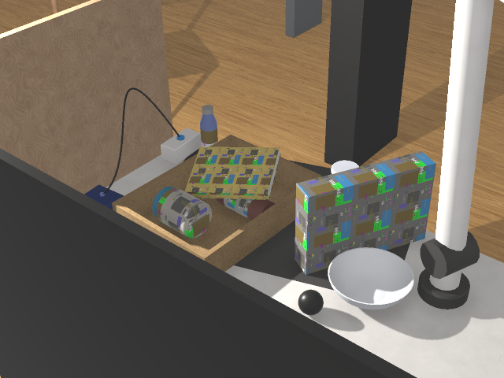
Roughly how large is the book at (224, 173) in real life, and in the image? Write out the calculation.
Real span ≈ 20.8 cm
Opposite edges: (190, 173), (276, 173)
Span in the image = 276 - 190 = 86 px
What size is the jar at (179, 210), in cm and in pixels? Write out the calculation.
Real span ≈ 14.0 cm
Opposite edges: (155, 197), (208, 226)
Span in the image = sqrt((208 - 155)^2 + (226 - 197)^2) = 60 px
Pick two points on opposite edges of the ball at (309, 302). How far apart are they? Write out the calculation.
Real span ≈ 5.0 cm
Opposite edges: (298, 302), (323, 302)
Span in the image = 323 - 298 = 25 px
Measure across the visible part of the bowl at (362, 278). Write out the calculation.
Real span ≈ 17.3 cm
Opposite edges: (328, 278), (413, 278)
Span in the image = 413 - 328 = 85 px
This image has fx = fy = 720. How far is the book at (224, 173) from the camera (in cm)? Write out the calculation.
Depth = focal length * real span / span in the image = 720 * 20.8 / 86 = 174.1 cm
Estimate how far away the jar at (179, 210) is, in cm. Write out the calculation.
Depth = focal length * real span / span in the image = 720 * 14.0 / 60 = 168.0 cm
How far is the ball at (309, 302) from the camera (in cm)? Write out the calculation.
Depth = focal length * real span / span in the image = 720 * 5.0 / 25 = 144.0 cm
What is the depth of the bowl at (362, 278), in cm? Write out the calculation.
Depth = focal length * real span / span in the image = 720 * 17.3 / 85 = 146.5 cm
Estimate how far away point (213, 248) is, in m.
1.512
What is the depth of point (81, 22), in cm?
173.5
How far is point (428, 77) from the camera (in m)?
4.096
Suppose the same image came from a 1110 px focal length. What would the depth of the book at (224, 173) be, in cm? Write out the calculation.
Depth = focal length * real span / span in the image = 1110 * 20.8 / 86 = 268.5 cm
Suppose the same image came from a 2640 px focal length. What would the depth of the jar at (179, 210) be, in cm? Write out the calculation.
Depth = focal length * real span / span in the image = 2640 * 14.0 / 60 = 616.0 cm
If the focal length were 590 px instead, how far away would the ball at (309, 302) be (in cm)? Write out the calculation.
Depth = focal length * real span / span in the image = 590 * 5.0 / 25 = 118.0 cm
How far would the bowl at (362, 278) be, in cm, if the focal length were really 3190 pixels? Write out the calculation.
Depth = focal length * real span / span in the image = 3190 * 17.3 / 85 = 649.3 cm
